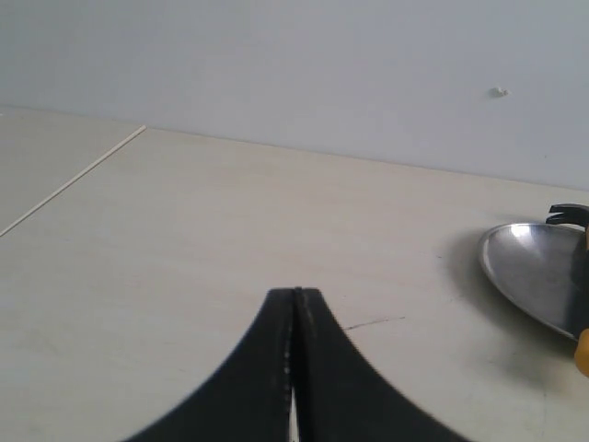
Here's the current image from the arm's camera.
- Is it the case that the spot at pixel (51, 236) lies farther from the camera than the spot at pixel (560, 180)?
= no
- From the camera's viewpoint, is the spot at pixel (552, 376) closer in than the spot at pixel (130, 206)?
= yes
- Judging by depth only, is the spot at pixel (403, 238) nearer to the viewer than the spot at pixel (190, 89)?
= yes
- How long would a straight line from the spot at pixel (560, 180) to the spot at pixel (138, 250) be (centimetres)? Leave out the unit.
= 59
